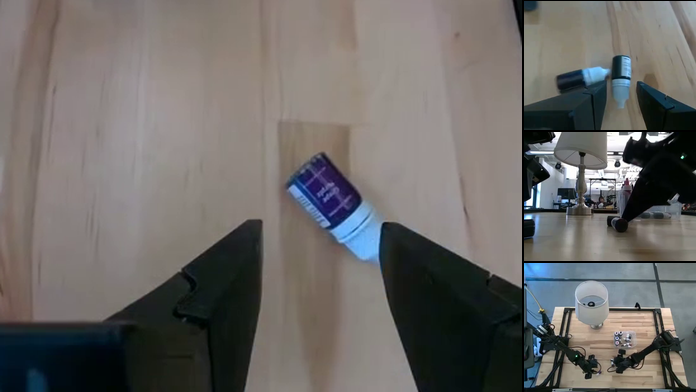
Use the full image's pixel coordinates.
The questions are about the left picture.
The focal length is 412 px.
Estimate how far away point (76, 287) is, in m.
0.13
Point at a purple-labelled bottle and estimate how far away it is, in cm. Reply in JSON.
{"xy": [329, 199], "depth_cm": 14.3}
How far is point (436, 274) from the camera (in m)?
0.08
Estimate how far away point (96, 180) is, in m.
0.14
